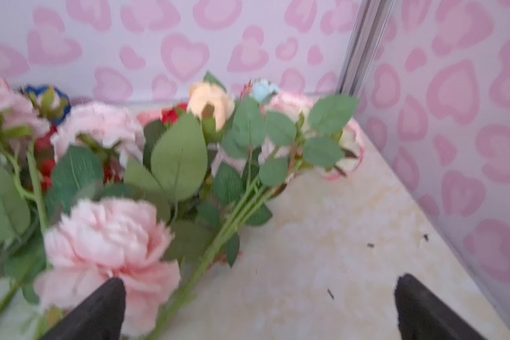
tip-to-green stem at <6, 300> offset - 196 mm left, 115 mm down, 76 mm forward
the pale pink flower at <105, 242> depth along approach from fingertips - 37 mm
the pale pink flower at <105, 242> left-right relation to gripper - left
